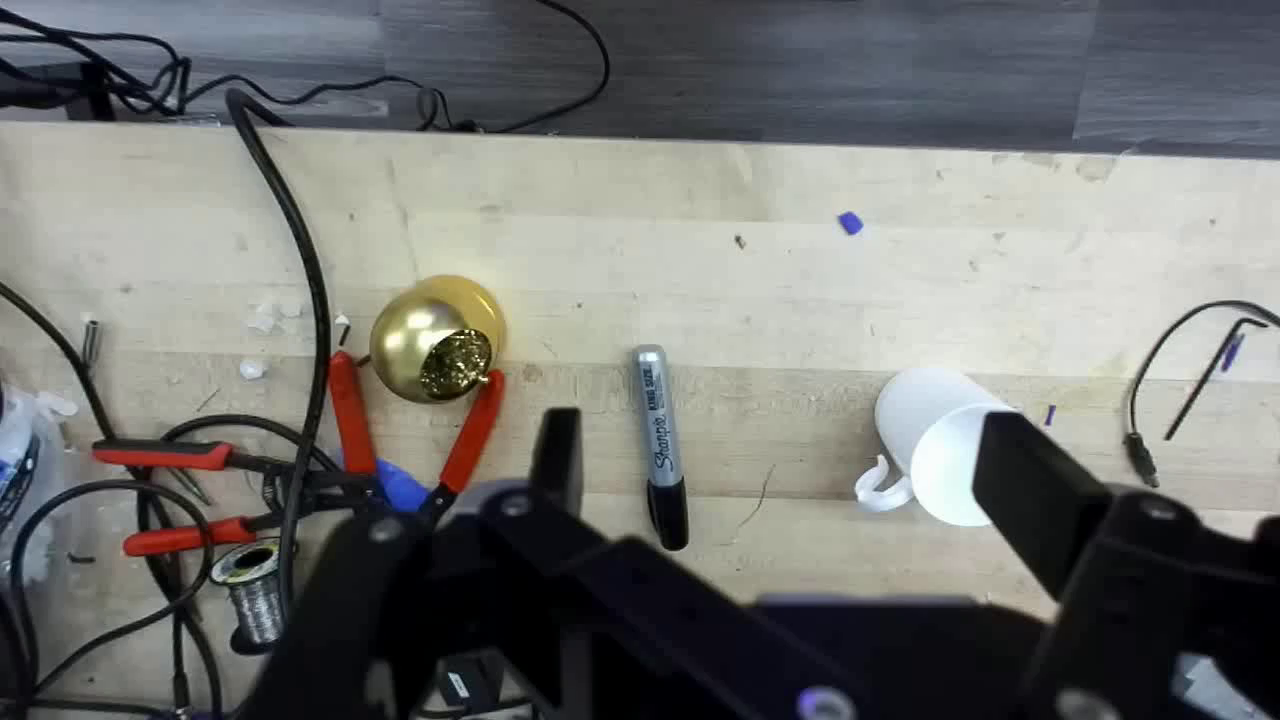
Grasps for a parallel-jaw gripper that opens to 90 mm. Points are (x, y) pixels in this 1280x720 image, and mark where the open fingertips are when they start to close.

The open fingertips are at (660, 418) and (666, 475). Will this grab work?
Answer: No

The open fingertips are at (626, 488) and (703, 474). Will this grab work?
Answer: Yes

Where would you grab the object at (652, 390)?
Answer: [[632, 449], [694, 444]]

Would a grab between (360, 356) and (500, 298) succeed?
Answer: Yes

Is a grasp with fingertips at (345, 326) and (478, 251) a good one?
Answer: No

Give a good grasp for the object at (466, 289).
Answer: [[375, 290], [497, 392]]

